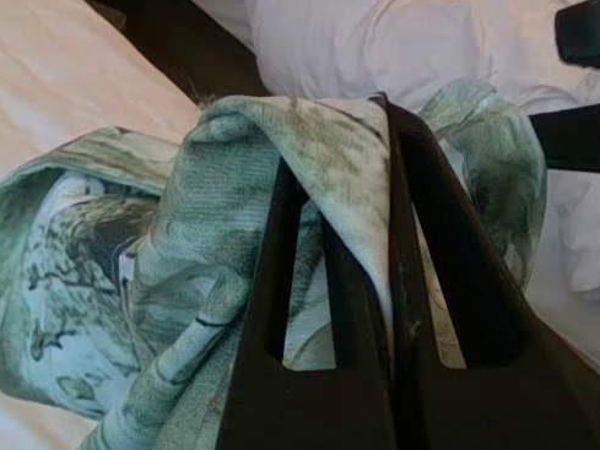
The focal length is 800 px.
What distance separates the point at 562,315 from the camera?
3.676 ft

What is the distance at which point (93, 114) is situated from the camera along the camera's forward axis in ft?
2.642

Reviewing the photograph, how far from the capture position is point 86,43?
901 millimetres

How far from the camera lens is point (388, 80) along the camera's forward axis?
44.73 inches

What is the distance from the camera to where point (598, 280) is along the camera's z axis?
3.285 feet

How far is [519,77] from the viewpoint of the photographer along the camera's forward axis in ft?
3.508

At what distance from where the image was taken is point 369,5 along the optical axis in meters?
1.162

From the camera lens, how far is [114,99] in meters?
0.833

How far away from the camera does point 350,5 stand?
1.176 meters
